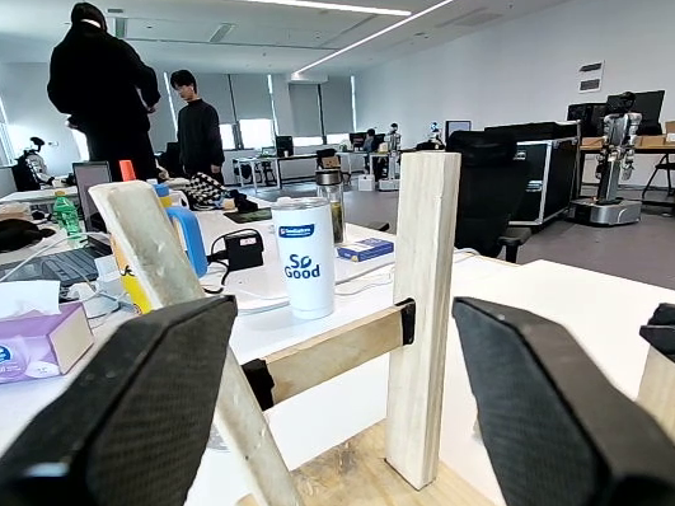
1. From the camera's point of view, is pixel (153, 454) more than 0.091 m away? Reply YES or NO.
NO
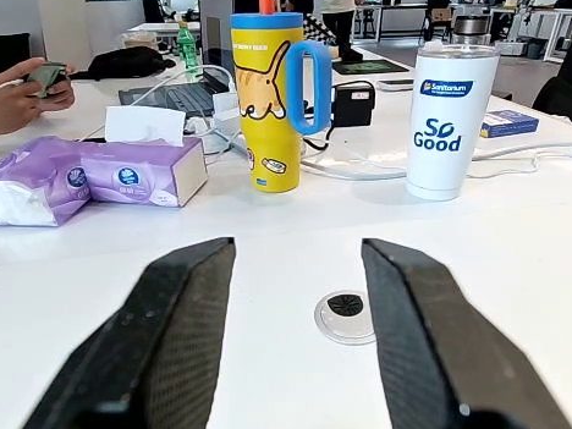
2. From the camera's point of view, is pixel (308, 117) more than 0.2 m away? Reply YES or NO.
YES
